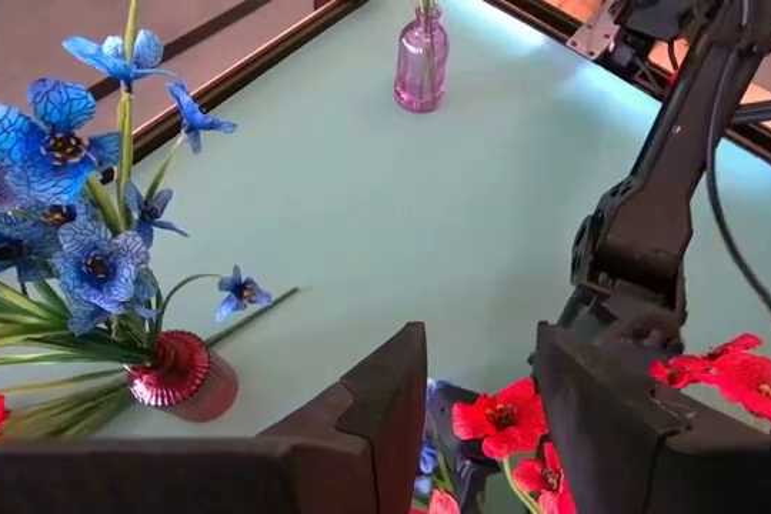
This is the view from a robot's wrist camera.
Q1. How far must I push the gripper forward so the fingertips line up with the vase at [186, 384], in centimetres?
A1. Still 19.1 cm.

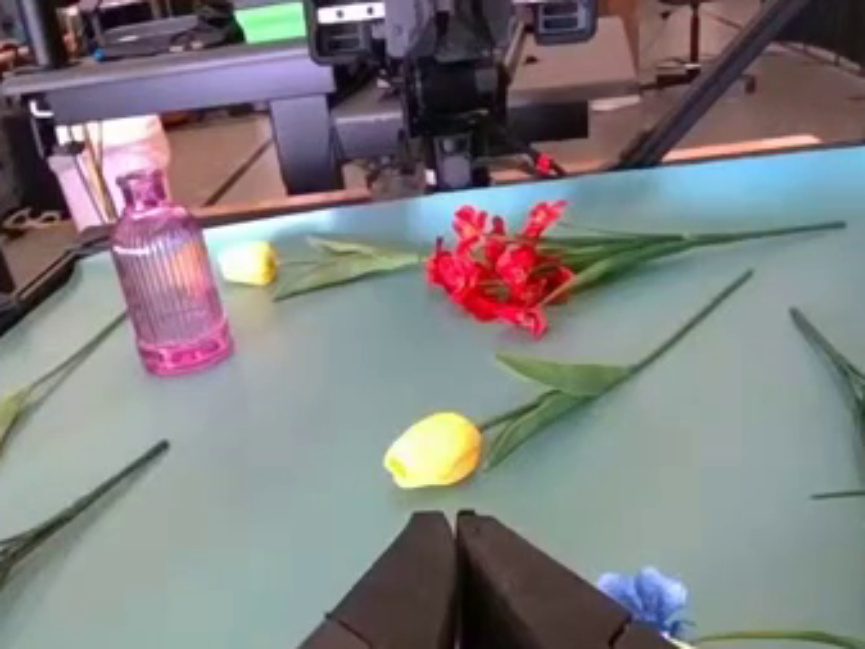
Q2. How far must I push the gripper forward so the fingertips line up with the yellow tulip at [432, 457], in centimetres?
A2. Still 25.4 cm.

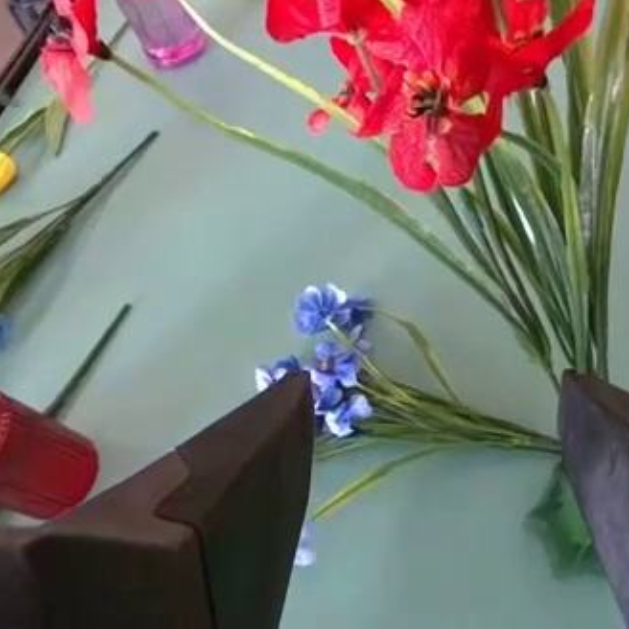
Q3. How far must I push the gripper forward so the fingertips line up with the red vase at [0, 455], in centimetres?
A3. Still 19.2 cm.

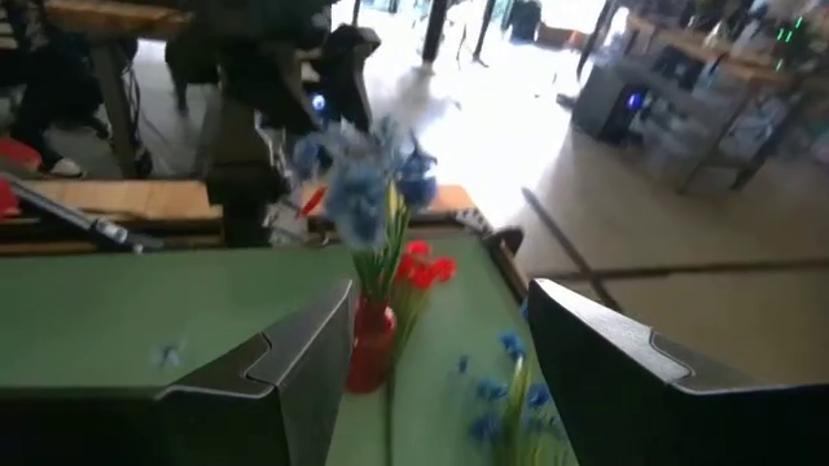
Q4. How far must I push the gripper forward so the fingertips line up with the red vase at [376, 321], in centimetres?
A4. Still 24.8 cm.

